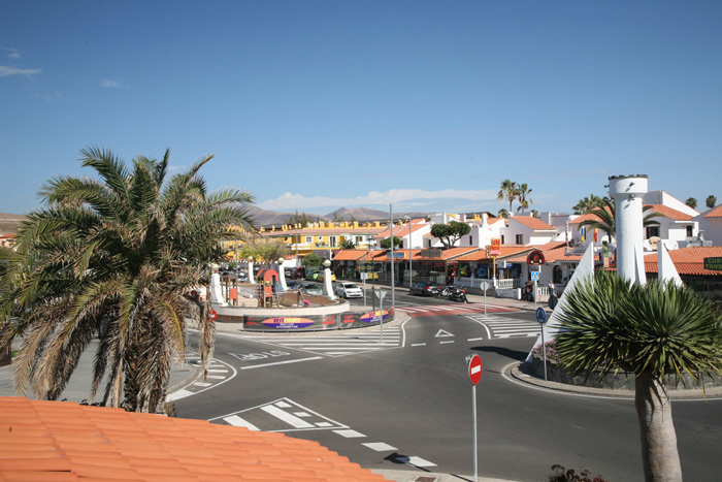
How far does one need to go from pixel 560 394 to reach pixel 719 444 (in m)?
4.99

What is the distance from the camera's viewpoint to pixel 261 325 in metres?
30.6

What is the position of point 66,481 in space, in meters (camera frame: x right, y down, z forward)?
(-1.97, 1.60, 3.60)

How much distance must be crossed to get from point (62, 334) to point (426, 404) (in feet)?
31.5

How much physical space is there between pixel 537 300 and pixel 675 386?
28353 millimetres

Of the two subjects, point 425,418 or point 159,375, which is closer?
point 159,375

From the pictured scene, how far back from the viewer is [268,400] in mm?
15984

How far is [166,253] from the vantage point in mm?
10594

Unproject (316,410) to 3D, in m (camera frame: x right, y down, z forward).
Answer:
(-1.24, 4.68, 14.94)

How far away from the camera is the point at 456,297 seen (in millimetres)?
45281

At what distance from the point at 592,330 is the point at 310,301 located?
34.6 m

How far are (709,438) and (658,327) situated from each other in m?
6.26

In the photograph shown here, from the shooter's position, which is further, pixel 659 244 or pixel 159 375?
pixel 659 244

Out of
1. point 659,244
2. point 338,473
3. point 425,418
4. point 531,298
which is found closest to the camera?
point 338,473

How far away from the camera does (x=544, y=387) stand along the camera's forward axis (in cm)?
1680

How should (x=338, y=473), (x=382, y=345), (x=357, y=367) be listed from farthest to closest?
1. (x=382, y=345)
2. (x=357, y=367)
3. (x=338, y=473)

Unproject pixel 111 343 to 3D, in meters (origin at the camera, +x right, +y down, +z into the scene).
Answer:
(-4.66, 1.91, 10.11)

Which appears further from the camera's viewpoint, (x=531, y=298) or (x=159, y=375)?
(x=531, y=298)

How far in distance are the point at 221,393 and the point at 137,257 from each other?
26.3 feet

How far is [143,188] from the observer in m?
10.7

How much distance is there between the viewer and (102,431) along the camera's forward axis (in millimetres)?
5770

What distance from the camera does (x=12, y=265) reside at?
9352 millimetres

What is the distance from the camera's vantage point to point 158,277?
10.6m
